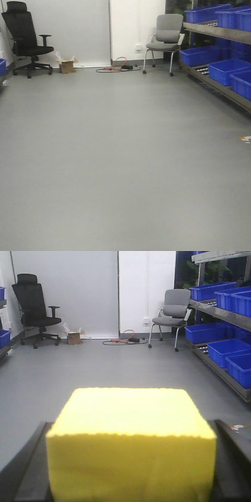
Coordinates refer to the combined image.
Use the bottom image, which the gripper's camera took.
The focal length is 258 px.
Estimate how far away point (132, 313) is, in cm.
441.5
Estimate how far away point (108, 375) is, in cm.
290.8
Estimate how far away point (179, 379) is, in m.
2.77
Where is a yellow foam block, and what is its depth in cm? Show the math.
Location: (131, 439)
Endpoints: (46, 444), (215, 444)
Span in the image = 215 - 46 = 169 px
Actual span ≈ 4.8 cm
Distance from the camera = focal length * actual span / span in the image = 258 * 4.8 / 169 = 7.3 cm
